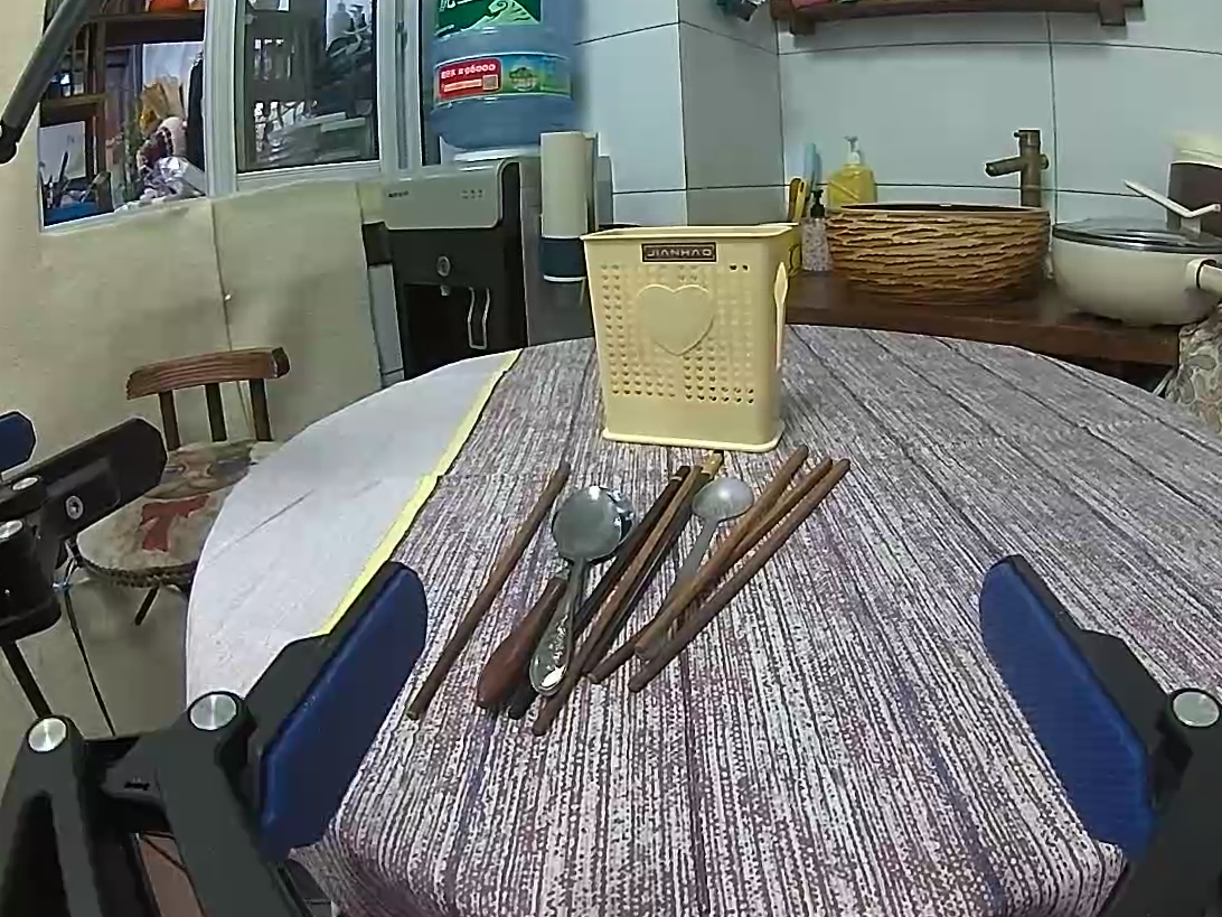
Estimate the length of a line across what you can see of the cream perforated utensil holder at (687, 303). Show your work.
Physical span: about 13.4 cm
Edge pixels: (597, 342), (781, 336)
Span in pixels = sqrt((781 - 597)^2 + (342 - 336)^2) = 184 px
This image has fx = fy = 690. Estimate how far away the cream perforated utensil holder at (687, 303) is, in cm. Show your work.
Distance = focal length * physical span / span in pixels = 690 * 13.4 / 184 = 50.2 cm
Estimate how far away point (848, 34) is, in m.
1.317
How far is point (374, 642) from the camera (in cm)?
8.7
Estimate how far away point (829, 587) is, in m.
0.317
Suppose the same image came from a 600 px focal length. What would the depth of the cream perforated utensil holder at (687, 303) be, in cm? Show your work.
Distance = focal length * physical span / span in pixels = 600 * 13.4 / 184 = 43.7 cm
